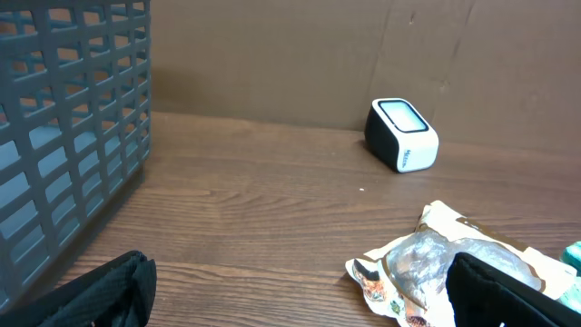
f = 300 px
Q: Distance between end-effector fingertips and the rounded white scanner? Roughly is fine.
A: 0.43 metres
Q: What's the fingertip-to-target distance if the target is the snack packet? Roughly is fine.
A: 0.23 metres
